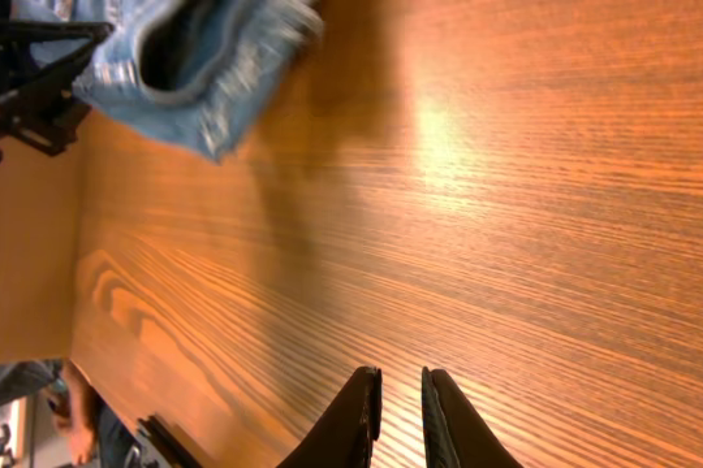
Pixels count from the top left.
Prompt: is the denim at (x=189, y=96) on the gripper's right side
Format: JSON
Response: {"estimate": false}

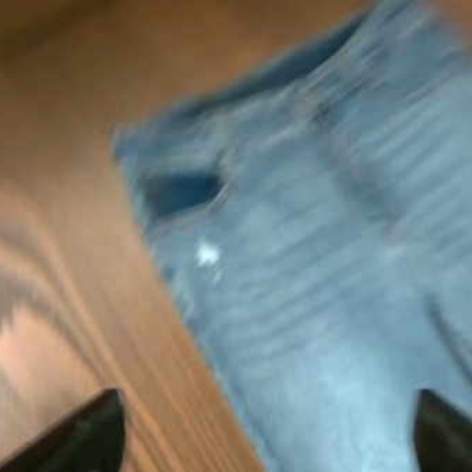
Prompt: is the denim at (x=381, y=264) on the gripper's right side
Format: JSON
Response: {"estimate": true}

